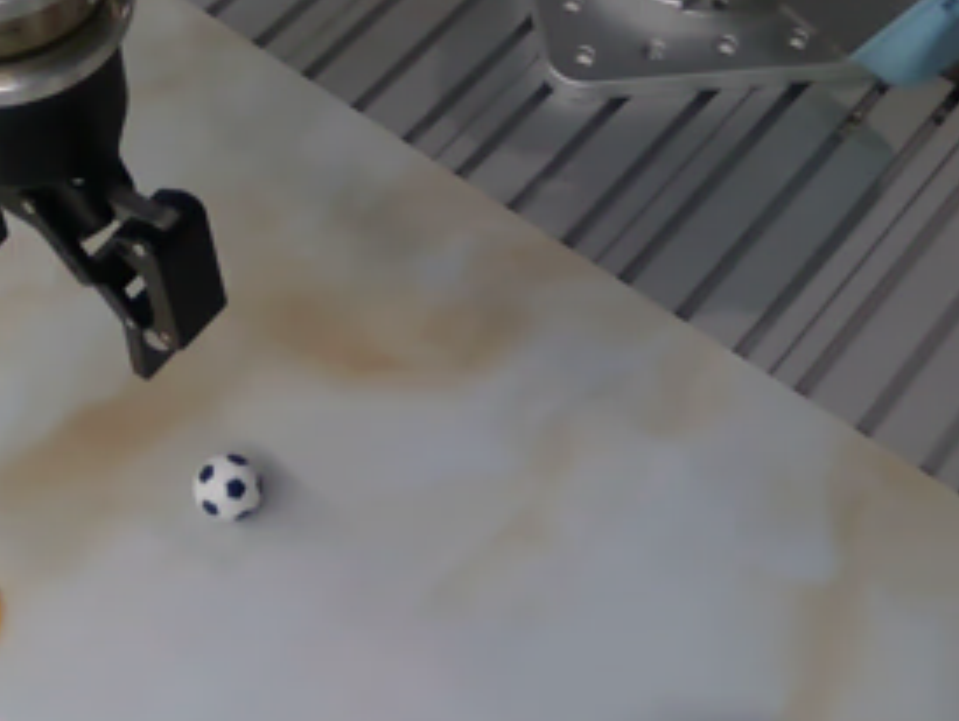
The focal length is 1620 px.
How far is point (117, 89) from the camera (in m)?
0.535
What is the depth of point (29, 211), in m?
0.560
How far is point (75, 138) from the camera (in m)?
0.524
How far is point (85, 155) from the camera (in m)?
0.533
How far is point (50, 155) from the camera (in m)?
0.524
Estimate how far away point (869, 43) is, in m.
0.891
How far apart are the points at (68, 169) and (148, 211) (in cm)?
3.0
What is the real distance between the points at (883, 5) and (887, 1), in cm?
0.3
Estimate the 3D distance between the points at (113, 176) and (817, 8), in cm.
51.4
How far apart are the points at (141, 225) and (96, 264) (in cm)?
4.3
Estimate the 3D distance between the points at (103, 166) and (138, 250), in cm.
3.1
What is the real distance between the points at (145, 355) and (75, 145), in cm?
11.0
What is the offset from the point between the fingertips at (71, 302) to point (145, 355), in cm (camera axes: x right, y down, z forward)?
3.4, 2.3, -3.2
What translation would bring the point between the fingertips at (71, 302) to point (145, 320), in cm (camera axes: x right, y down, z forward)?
3.8, 1.2, -6.0
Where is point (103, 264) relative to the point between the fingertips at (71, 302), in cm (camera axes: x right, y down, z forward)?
2.5, -0.7, -7.3
